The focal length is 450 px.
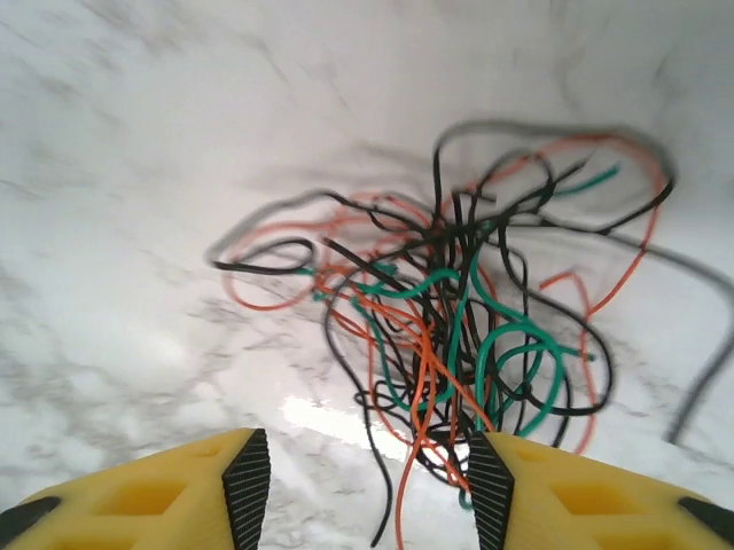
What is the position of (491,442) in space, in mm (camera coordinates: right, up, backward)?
(22, -30, -81)

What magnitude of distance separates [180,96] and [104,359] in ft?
0.534

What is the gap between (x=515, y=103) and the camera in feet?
0.635

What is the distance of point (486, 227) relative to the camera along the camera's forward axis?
0.612 feet

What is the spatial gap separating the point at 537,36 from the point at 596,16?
0.023 meters

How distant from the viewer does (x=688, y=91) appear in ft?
0.571

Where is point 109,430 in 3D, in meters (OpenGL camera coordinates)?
(-0.160, -0.095, -0.279)

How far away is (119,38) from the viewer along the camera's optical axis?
0.828 ft

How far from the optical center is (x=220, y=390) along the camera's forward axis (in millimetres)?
252

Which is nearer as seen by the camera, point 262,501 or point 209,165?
point 262,501

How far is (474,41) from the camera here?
19.6 centimetres

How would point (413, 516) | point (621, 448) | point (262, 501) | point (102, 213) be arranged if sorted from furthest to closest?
point (102, 213) > point (413, 516) > point (621, 448) > point (262, 501)

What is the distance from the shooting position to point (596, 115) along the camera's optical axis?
18.4 centimetres

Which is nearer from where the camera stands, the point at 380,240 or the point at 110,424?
the point at 380,240

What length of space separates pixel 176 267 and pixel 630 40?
24.2 cm

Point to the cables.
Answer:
[459, 332]

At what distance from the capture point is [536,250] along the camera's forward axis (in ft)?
0.642

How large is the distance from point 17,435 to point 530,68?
382mm
